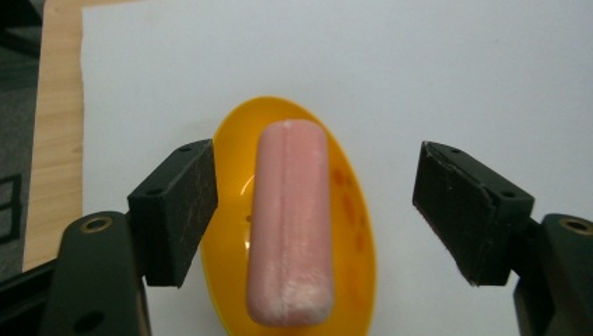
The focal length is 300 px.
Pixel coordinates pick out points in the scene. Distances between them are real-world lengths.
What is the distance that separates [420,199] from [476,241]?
0.028 m

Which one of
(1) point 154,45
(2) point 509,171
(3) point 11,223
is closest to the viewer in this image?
(2) point 509,171

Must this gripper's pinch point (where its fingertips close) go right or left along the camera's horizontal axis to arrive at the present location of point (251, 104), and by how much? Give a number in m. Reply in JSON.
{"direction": "left", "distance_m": 0.028}

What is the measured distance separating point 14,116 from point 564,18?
1.428 m

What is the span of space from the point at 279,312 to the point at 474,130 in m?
0.211

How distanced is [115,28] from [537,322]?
0.308m

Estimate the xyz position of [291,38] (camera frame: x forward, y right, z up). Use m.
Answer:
(0.259, -0.004, 0.111)

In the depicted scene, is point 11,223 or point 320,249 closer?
point 320,249

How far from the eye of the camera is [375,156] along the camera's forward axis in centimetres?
21.3

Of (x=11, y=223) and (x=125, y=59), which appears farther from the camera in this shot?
(x=11, y=223)

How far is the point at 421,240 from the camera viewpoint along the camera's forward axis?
188 mm

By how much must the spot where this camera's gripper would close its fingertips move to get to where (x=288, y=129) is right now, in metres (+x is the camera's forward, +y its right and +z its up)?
(0.016, -0.008, 0.011)

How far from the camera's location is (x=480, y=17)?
11.74 inches

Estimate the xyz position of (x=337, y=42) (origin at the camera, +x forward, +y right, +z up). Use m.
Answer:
(0.262, 0.036, 0.109)

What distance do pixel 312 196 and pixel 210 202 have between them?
36 millimetres

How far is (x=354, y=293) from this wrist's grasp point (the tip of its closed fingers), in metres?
0.063

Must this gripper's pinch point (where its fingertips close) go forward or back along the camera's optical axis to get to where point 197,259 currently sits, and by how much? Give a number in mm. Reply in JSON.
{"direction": "forward", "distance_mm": 63}

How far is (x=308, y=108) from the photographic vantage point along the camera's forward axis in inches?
8.90

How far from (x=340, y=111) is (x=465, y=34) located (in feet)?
0.529

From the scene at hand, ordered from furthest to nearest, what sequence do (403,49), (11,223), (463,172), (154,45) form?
(11,223) → (403,49) → (154,45) → (463,172)

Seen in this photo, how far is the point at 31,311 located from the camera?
61mm

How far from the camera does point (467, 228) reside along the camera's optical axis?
8.1 centimetres

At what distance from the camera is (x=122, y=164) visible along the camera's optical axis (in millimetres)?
193

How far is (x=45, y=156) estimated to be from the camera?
0.208m

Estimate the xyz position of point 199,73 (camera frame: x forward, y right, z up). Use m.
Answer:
(0.233, -0.075, 0.073)

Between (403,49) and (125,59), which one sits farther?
(403,49)

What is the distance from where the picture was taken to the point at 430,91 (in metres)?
0.246
